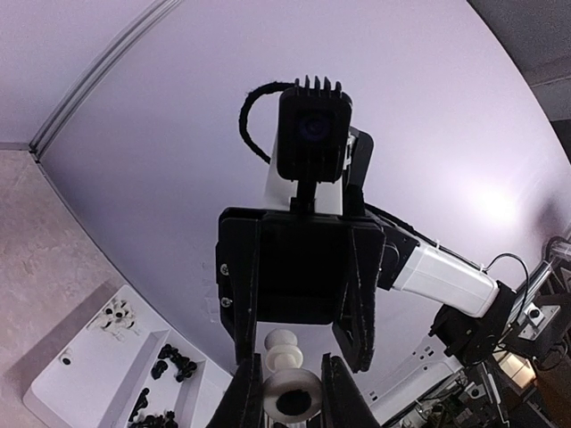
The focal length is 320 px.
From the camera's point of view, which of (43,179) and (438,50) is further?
(438,50)

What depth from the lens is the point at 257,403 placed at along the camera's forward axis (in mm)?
76

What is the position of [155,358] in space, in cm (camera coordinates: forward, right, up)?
(40.1, -19.1, -20.9)

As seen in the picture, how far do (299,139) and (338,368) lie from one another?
105 millimetres

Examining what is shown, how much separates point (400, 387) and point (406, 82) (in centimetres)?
53.9

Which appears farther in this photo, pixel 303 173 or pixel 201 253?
pixel 201 253

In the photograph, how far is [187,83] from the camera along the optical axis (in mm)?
537

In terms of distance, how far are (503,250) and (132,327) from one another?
774mm

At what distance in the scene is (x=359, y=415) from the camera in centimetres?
6.0

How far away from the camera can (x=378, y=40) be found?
1.761 feet

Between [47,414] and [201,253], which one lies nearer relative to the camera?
[47,414]

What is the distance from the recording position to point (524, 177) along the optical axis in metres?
0.591

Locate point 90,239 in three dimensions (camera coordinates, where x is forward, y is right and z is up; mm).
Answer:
(493, -353, -45)

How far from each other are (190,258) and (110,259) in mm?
179

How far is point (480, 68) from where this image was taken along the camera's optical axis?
1.802ft

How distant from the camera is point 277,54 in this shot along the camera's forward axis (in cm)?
53.6

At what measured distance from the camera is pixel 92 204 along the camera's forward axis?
1.838ft

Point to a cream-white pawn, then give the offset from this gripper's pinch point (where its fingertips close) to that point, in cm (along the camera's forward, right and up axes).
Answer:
(290,379), offset (-1.2, 0.0, 0.3)
